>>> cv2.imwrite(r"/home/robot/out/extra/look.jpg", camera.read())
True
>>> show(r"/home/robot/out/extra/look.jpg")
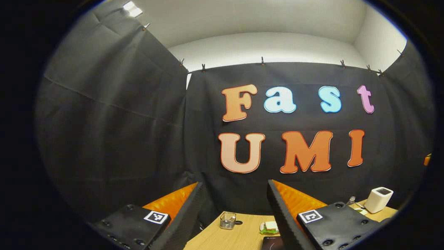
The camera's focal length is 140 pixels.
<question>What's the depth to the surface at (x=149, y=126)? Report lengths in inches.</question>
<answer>28.2</answer>
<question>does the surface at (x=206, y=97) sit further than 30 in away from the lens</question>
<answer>yes</answer>
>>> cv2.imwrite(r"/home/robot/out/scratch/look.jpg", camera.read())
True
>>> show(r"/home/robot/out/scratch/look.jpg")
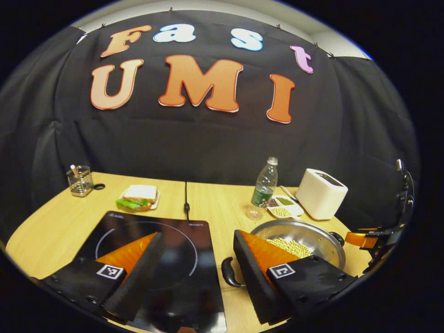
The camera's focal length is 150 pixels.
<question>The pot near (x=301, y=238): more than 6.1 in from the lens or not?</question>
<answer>yes</answer>
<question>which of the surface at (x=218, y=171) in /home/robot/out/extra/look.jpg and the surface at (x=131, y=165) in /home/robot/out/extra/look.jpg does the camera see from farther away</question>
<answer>surface at (x=218, y=171) in /home/robot/out/extra/look.jpg</answer>
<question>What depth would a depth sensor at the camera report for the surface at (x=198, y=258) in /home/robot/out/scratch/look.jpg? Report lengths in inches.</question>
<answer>9.3</answer>
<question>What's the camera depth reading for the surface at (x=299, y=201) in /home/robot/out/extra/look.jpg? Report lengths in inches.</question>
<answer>3.3</answer>
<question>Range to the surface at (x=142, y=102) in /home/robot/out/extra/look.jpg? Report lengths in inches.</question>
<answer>26.5</answer>
